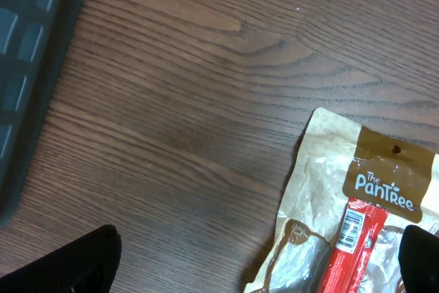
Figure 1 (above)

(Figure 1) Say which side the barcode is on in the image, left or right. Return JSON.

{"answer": "right"}

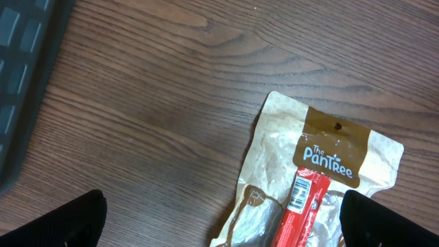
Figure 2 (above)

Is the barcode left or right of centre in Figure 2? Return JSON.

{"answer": "right"}

